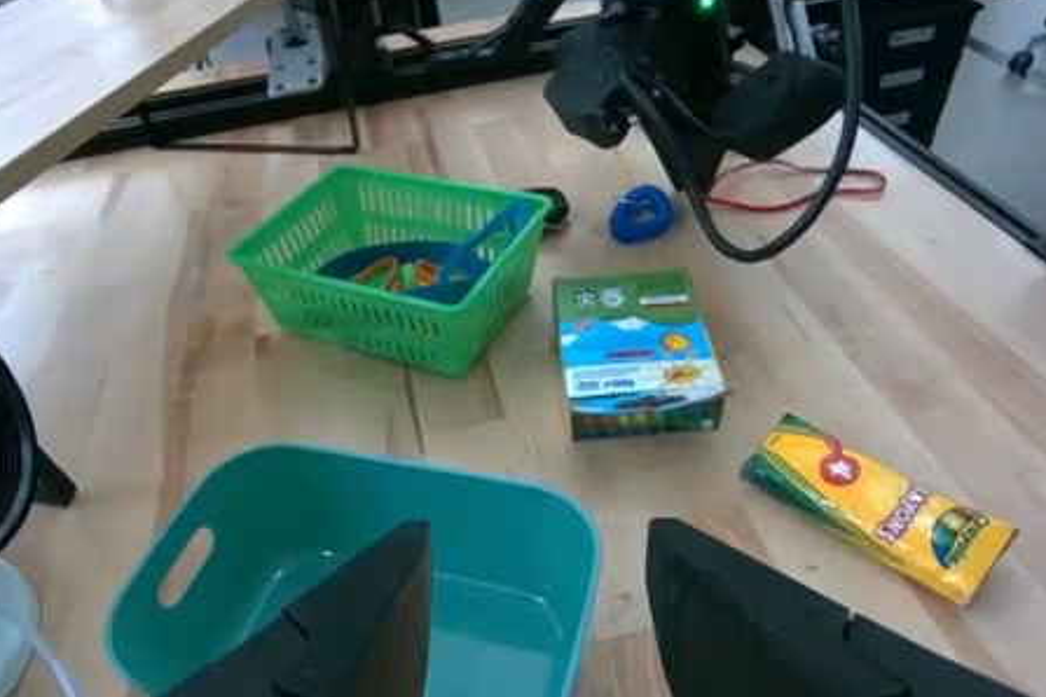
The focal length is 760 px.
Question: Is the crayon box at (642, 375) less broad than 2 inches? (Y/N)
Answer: N

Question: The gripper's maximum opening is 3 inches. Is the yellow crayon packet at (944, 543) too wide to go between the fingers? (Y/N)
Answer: N

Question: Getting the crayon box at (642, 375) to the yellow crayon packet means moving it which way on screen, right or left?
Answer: right

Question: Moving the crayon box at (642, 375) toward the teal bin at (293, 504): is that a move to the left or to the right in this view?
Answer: left

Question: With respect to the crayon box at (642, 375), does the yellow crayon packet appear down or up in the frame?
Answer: down

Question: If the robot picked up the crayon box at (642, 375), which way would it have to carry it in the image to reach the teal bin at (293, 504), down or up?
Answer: down

